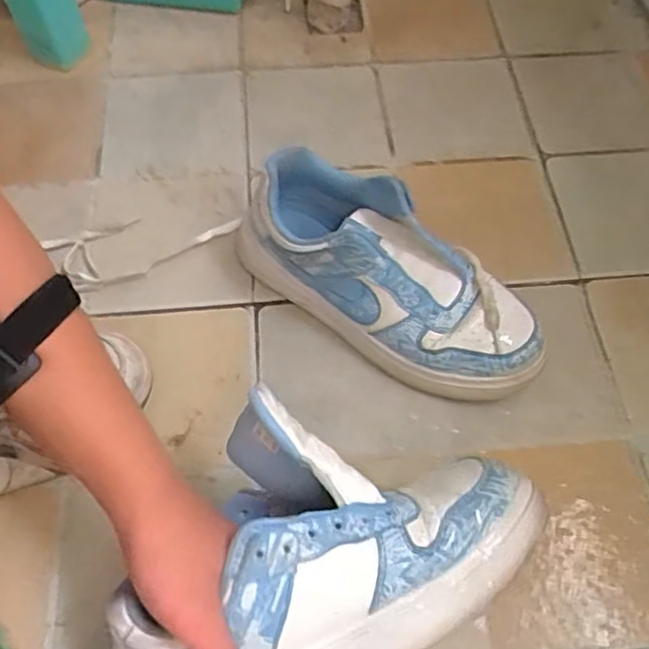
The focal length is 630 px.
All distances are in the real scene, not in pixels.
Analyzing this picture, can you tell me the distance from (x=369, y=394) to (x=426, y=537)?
18.2 cm

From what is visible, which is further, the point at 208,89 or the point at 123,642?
the point at 208,89

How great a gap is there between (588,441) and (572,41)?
53.8 cm

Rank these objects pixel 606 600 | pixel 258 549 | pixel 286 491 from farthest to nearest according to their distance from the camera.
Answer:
pixel 606 600 > pixel 286 491 > pixel 258 549

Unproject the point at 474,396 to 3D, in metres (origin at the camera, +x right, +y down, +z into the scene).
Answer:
(0.123, 0.059, 0.515)

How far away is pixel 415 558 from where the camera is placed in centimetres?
35.3

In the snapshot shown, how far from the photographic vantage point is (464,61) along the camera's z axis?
75.6cm

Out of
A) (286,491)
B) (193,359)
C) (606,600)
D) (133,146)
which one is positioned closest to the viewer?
(286,491)

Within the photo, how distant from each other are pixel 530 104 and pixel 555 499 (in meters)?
0.476

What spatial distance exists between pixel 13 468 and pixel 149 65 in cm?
48.9

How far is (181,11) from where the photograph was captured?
771mm

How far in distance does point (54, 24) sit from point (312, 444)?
0.561 meters

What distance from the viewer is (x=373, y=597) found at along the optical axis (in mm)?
352

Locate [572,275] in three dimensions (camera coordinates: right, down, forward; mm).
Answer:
(237, -47, 602)

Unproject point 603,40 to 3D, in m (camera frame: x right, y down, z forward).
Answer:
(0.356, -0.363, 0.804)

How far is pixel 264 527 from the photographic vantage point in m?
0.336

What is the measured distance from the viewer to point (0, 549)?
1.513 feet

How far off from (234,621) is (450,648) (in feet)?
0.606

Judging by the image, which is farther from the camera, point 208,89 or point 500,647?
point 208,89

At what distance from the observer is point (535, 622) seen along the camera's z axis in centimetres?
44.5

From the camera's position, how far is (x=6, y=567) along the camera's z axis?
456mm

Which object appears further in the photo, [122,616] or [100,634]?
[100,634]

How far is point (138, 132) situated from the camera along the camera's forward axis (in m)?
0.671
